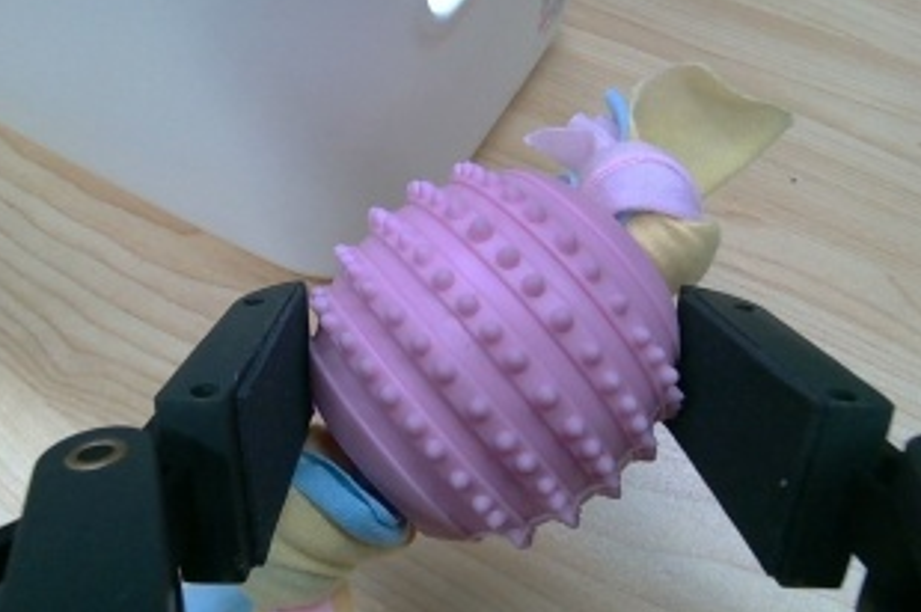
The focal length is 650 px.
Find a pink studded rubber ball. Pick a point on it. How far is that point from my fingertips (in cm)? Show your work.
Where the fingertips would meet: pixel (489, 346), depth ≈ 11.2 cm
Pink studded rubber ball: pixel (497, 337), depth ≈ 8.1 cm
Ahead = object depth - fingertip depth = 8.1 - 11.2 = -3.1 cm
Right of the fingertips ≈ -0.1 cm
Down from the fingertips ≈ -0.3 cm
Distance = √(ahead² + right² + down²) = √((-3.1)² + (-0.1)² + (-0.3)²) = 3.1 cm
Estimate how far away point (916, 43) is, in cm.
25.7
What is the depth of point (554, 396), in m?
0.08
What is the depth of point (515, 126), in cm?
24.8
